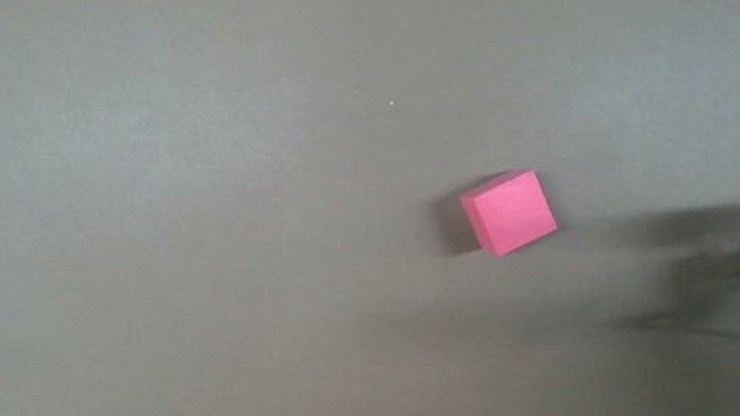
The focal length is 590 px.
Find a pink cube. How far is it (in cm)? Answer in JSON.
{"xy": [506, 210], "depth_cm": 53.4}
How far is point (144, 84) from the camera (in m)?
0.58
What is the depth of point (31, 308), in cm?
61.7
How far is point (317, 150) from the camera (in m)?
0.58
